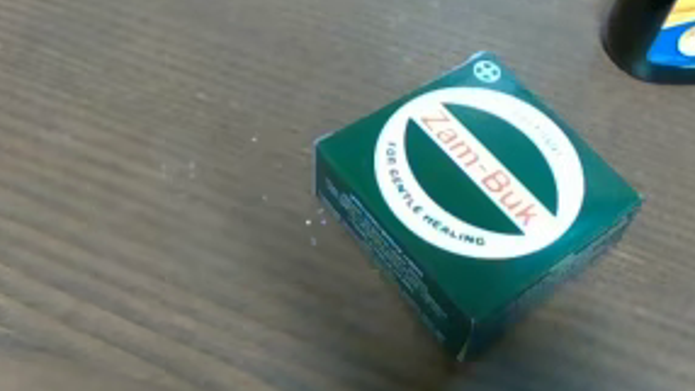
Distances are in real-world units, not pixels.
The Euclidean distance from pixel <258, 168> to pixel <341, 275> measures 43 millimetres.
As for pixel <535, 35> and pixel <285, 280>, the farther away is pixel <535, 35>.
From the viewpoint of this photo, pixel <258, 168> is 236 millimetres away.
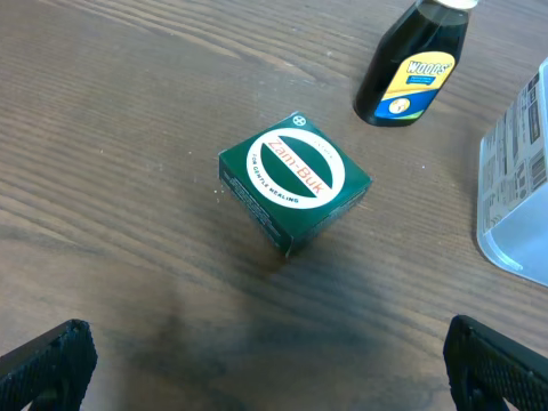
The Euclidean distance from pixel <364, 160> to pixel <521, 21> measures 280 millimetres.
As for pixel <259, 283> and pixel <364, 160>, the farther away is pixel <364, 160>.
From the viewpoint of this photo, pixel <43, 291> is 180 millimetres away.
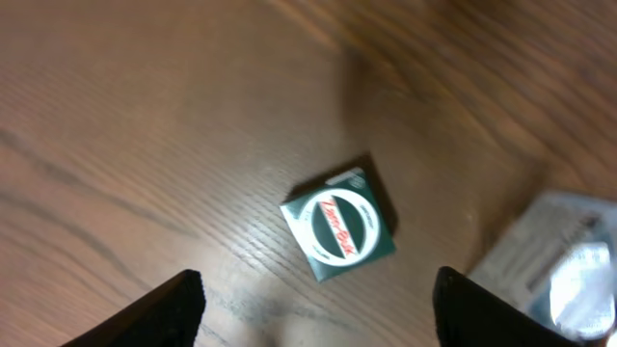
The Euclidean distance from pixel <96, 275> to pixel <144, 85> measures 171 millimetres.
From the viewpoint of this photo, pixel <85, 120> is 252 millimetres away.
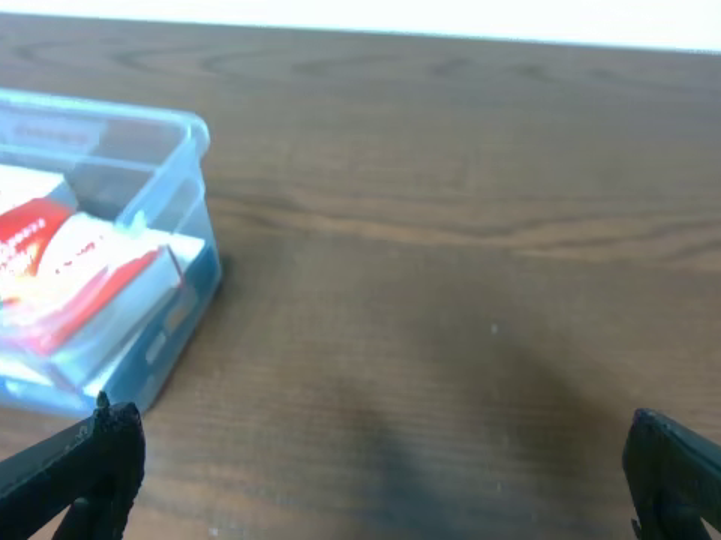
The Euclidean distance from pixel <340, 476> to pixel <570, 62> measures 481 millimetres.
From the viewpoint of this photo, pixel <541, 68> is 493 millimetres away.
